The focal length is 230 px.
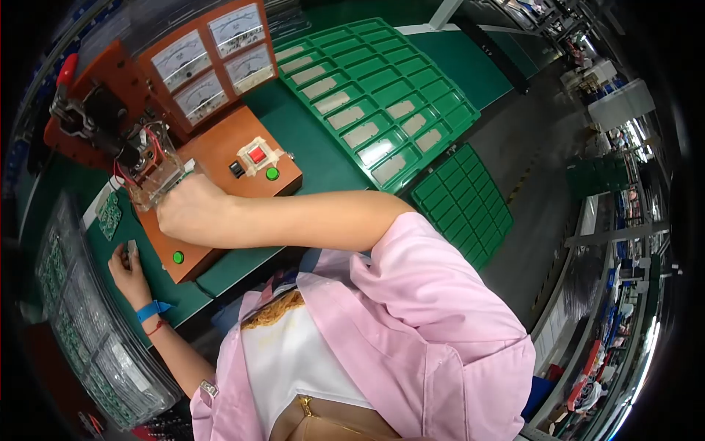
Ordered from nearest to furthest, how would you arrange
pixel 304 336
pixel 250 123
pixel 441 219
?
pixel 304 336 → pixel 250 123 → pixel 441 219

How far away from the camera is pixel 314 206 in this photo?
0.760 ft

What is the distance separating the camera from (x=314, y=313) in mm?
213

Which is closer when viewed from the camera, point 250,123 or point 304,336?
point 304,336

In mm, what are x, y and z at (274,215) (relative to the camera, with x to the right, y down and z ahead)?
(-69, 0, 215)

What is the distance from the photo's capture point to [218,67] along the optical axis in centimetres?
20.1

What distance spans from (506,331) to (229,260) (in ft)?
1.191

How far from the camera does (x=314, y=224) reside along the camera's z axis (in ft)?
0.751

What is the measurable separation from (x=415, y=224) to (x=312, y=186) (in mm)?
193

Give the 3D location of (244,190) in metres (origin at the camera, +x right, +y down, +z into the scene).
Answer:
(-0.132, -0.033, 0.273)

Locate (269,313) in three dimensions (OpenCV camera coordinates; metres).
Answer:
(-0.089, 0.115, 0.237)

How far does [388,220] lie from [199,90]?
0.292 meters

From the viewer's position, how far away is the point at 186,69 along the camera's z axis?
169 millimetres

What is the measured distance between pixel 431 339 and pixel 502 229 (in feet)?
2.740

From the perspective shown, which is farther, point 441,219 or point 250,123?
point 441,219

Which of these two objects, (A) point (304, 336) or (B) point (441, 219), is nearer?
(A) point (304, 336)

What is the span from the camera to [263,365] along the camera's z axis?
0.585ft

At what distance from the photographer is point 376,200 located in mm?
263

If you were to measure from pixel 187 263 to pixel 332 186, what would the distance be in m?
0.256

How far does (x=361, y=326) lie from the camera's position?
7.64 inches

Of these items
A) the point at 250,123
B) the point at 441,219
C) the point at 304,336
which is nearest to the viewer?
the point at 304,336

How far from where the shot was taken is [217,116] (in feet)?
0.877

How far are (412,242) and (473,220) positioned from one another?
0.646 metres
